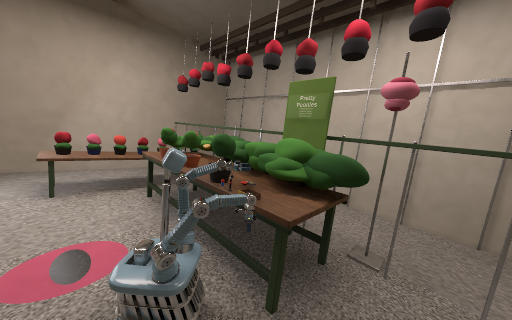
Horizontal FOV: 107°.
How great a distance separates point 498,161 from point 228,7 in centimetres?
590.5

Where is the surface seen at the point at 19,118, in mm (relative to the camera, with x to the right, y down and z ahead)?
(-5031, -883, 4038)

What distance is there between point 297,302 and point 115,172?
5.342 meters

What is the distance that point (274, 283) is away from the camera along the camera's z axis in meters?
1.489

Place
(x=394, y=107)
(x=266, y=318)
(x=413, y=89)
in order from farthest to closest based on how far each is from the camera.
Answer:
(x=394, y=107), (x=413, y=89), (x=266, y=318)

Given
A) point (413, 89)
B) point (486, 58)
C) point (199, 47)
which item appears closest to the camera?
point (413, 89)

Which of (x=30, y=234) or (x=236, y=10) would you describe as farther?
(x=236, y=10)

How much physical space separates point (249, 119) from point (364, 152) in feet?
12.514

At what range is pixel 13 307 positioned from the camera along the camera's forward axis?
1353 mm

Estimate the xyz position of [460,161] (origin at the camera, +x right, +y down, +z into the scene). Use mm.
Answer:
(3428, 25, 3182)

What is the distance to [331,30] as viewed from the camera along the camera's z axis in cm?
462.7

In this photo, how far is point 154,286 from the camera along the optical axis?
1.098 meters

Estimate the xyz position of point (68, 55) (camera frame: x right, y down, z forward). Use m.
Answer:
(-4.328, -2.412, 4.382)

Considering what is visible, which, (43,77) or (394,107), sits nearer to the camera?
(394,107)

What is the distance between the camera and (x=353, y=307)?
168.2 cm

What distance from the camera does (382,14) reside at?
151.08 inches

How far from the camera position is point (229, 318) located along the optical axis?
1.454m

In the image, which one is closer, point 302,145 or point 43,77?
point 302,145

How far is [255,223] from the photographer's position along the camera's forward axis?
3.052 m

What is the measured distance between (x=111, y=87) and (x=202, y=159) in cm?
381.9

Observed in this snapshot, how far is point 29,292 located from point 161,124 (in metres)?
5.239

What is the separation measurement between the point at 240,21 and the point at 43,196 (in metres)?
5.597

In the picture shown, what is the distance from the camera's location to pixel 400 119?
12.231 feet
